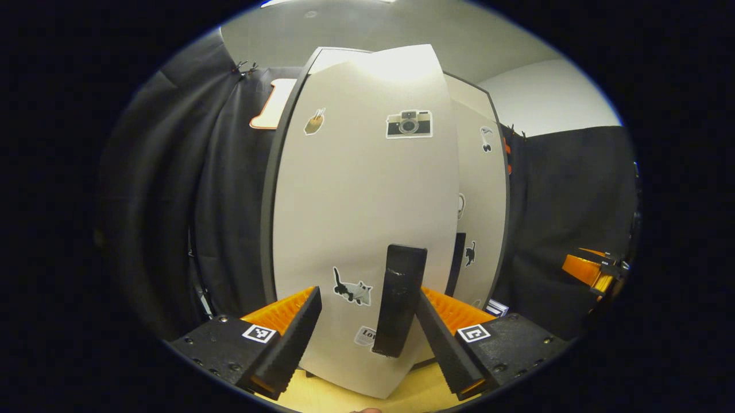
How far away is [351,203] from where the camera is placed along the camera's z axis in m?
0.185

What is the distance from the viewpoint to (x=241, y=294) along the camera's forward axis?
0.507 metres

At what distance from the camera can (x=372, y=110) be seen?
182 mm

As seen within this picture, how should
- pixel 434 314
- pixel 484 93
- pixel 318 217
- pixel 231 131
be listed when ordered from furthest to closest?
pixel 231 131 → pixel 484 93 → pixel 318 217 → pixel 434 314

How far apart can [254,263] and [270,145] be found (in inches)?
17.99

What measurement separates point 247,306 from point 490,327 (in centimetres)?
79.4

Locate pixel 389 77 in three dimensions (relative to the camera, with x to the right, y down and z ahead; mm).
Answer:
(29, -194, 177)

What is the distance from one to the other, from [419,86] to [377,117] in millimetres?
69

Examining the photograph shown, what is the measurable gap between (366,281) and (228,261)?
1.895 feet

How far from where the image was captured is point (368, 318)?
170 mm

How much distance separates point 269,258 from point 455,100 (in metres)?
0.525

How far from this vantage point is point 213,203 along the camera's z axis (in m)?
0.436

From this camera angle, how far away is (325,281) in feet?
0.636

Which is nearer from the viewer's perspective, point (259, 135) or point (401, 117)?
point (401, 117)

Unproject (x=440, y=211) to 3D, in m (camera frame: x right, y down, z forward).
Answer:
(0.064, 0.002, 0.149)

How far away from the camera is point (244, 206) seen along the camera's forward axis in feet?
1.649

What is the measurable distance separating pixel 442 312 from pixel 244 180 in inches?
24.84

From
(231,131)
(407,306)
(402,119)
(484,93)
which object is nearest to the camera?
(407,306)

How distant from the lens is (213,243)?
435 mm

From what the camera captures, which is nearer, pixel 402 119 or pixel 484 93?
pixel 402 119

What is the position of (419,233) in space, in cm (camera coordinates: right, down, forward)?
(4.6, 2.4, 15.6)

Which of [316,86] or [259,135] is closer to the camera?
[316,86]

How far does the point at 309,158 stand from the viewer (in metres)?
0.214
